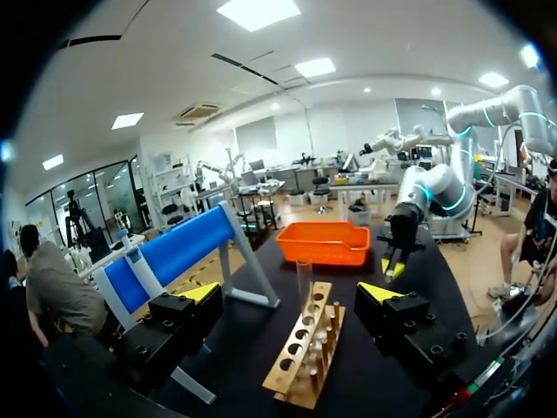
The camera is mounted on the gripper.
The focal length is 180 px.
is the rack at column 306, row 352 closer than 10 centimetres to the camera No
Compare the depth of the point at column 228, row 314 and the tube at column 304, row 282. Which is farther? Probably the point at column 228, row 314.
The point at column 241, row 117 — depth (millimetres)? It's about 4778 millimetres away.
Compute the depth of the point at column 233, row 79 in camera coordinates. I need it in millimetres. Roughly 2350 millimetres from the viewpoint.
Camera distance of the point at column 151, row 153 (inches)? About 139.9 inches from the camera.
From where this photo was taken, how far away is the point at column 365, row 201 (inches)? 109.0 inches from the camera.
